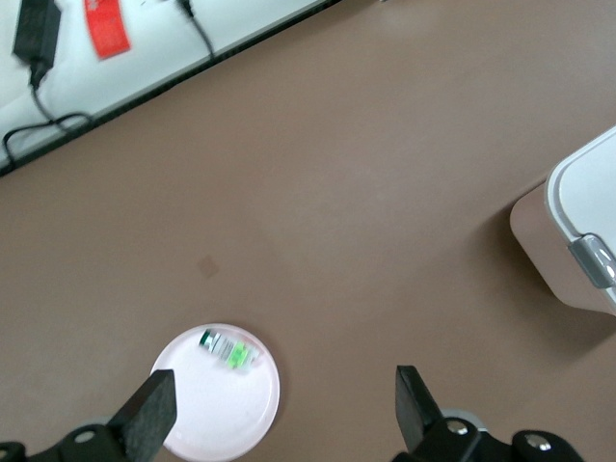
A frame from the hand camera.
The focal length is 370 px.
Prompt: distance from camera to the surface at (27, 236) (mm)? A rough figure will do. Return JSON.
Response: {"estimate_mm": 559}

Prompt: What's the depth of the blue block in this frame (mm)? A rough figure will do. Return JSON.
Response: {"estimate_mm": null}

